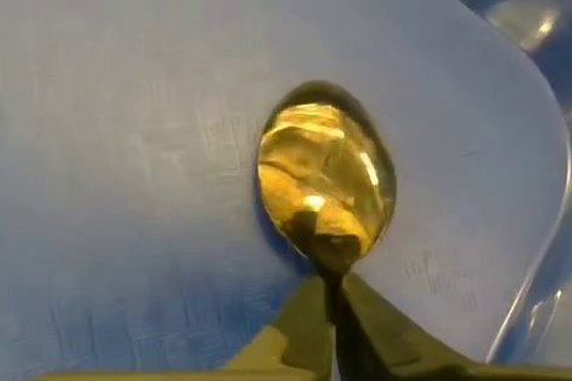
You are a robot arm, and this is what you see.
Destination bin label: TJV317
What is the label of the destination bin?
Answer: The destination bin is labelled TJV317.
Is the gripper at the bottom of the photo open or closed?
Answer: Closed, or nearly so
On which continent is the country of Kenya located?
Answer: Africa
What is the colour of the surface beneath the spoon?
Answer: The surface beneath the spoon is blue.
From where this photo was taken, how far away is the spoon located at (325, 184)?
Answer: 11.3 cm.
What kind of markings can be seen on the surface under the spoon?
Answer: The surface bears small, scratch-like lines in scattered patches.
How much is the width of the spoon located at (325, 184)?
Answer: 4.7 cm.
